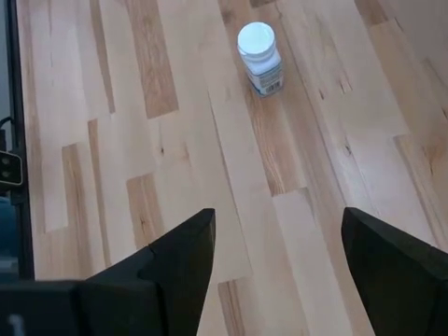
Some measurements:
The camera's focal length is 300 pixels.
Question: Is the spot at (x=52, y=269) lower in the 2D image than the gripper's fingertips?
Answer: Yes.

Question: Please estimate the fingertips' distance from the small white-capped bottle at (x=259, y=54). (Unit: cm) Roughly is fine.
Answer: 25 centimeters, roughly.

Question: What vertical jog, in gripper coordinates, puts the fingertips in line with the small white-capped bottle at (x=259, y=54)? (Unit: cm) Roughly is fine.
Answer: Go 6 centimeters up.

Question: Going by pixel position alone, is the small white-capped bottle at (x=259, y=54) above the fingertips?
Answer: Yes.

